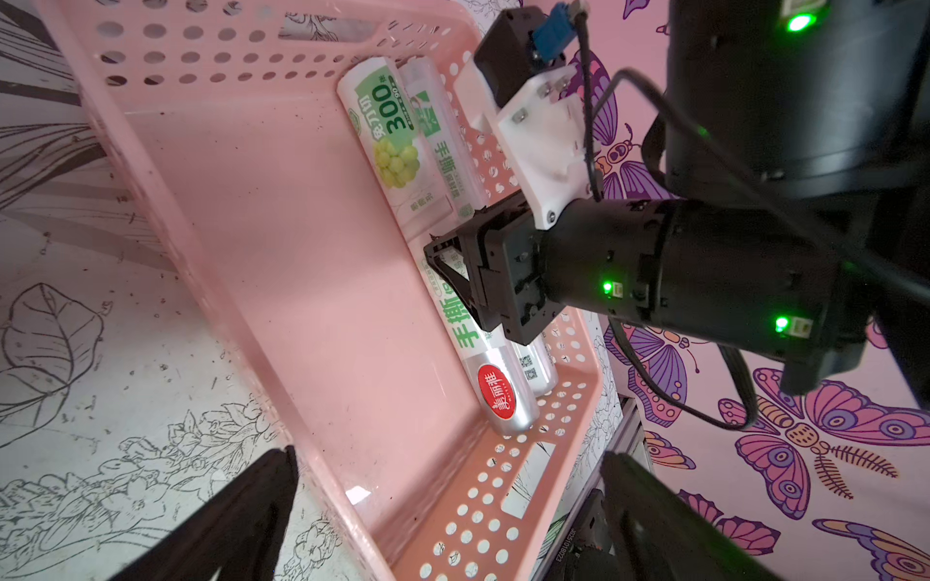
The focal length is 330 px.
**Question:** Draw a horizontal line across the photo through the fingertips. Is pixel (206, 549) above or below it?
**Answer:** Pixel (206, 549) appears below the fingertips in the photo.

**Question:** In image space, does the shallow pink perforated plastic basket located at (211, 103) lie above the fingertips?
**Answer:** Yes.

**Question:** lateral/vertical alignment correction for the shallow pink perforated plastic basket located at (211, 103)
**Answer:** Shift it 13.9 cm to the left and 9.1 cm up.

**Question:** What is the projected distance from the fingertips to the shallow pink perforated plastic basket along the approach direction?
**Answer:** 15.4 cm from the fingertips.

